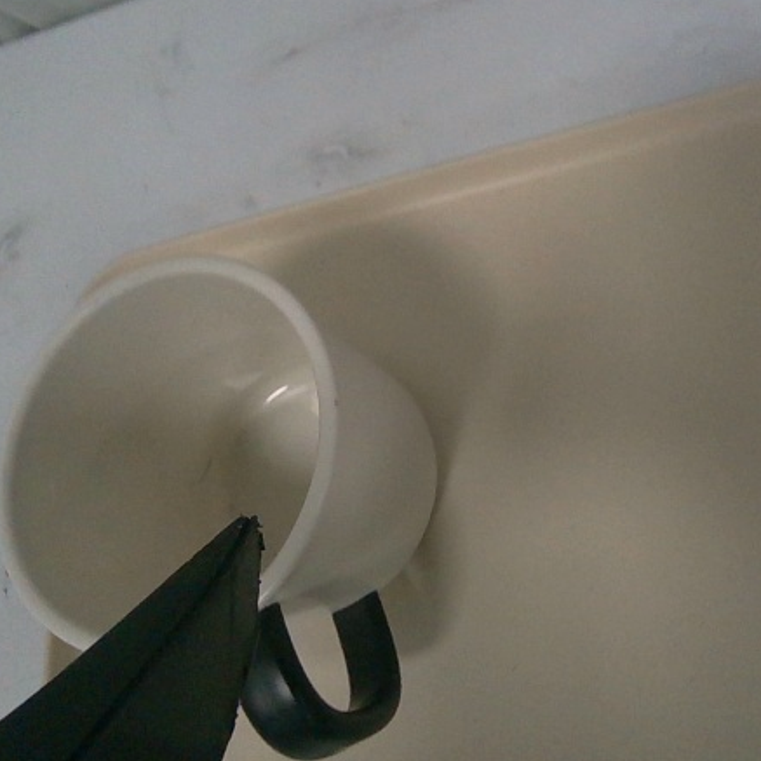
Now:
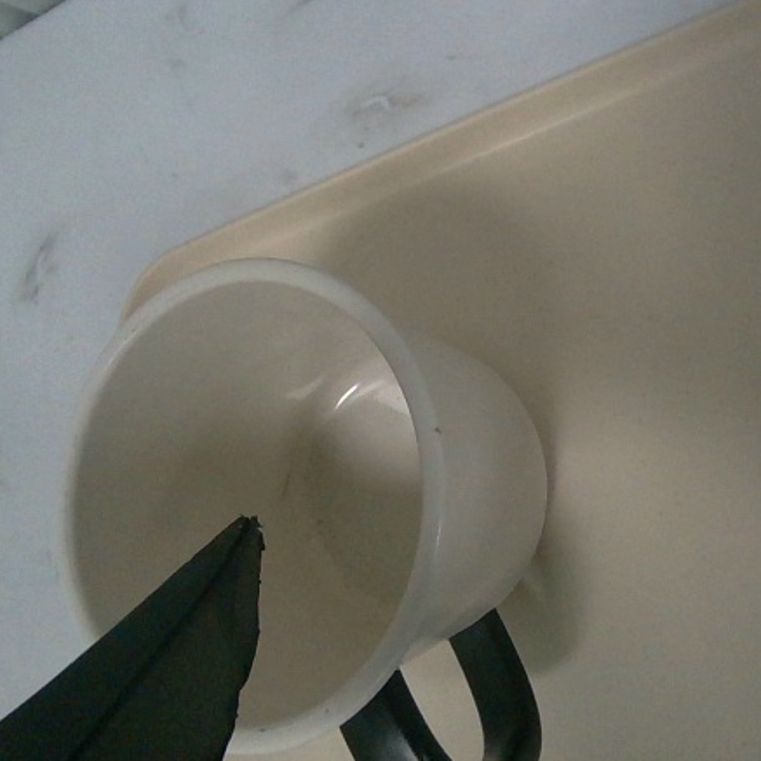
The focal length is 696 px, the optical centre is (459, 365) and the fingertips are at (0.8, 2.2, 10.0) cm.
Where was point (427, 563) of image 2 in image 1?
[308, 523]
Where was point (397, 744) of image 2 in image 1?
[273, 673]
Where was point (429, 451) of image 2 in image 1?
[325, 423]
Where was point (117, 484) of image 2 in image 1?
[56, 441]
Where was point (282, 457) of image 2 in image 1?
[208, 442]
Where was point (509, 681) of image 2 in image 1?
[378, 651]
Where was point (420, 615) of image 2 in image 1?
[296, 568]
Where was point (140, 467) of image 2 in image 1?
[77, 425]
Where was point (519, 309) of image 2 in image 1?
[435, 337]
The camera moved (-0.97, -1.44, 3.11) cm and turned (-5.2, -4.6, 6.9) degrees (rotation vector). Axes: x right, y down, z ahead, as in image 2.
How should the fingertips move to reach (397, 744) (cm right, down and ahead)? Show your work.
In image 1: (273, 673)
Lens distortion: small
Without the rotation = (273, 673) rotated by (5.2, 4.6, -6.9) degrees = (370, 612)
Shift in y = 612 − 744 = -132 px
Pixels from centre = 612 − 365 = 247 px
Depth = (focal length × move down − pixels from centre × move ahead) ÷ shift = (696 × (-1.44) − 247 × 3.11) ÷ (-132) = (-1002.24 − 768.17) ÷ (-132) = -1770.41 ÷ (-132) = 13.4 cm
Right of the camera = (x − centre x) × depth ÷ focal length = (397 − 459) × 13.4 ÷ 696 = -1.2 cm
Down from the camera = (y − centre y) × depth ÷ focal length = (744 − 365) × 13.4 ÷ 696 = 7.3 cm
Offset = (right, down, depth) − fingertips = (-1.2, 7.3, 13.4) − (0.8, 2.2, 10.0) = (-2.0, 5.1, 3.4) cm
Is that point where the fingertips would close? no
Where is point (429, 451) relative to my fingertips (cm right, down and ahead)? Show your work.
In image 1: (325, 423)
Lens distortion: small
Without the rotation = (325, 423) rotated by (5.2, 4.6, -6.9) degrees = (387, 372)
Shift in y = 372 − 451 = -79 px
Pixels from centre = 372 − 365 = 7 px
Depth = (focal length × move down − pixels from centre × move ahead) ÷ shift = (696 × (-1.44) − 7 × 3.11) ÷ (-79) = (-1002.24 − 21.77) ÷ (-79) = -1024.01 ÷ (-79) = 13.0 cm
Right of the camera = (x − centre x) × depth ÷ focal length = (429 − 459) × 13.0 ÷ 696 = -0.6 cm
Down from the camera = (y − centre y) × depth ÷ focal length = (451 − 365) × 13.0 ÷ 696 = 1.6 cm
Offset = (right, down, depth) − fingertips = (-0.6, 1.6, 13.0) − (0.8, 2.2, 10.0) = (-1.4, -0.6, 3.0) cm
Is that point where the fingertips would close? no
